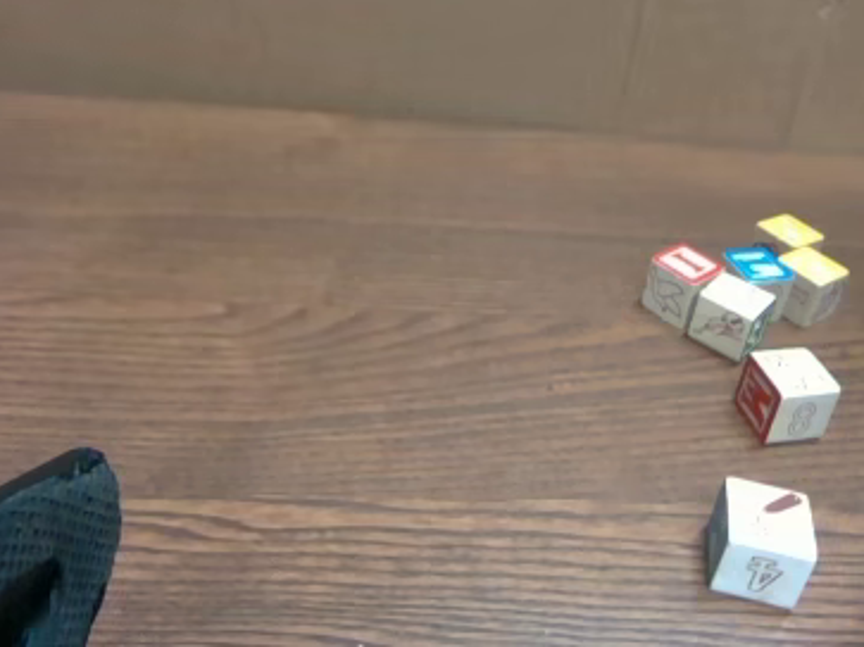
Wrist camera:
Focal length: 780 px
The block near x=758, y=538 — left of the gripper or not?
Nope
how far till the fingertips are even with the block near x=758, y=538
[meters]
0.119
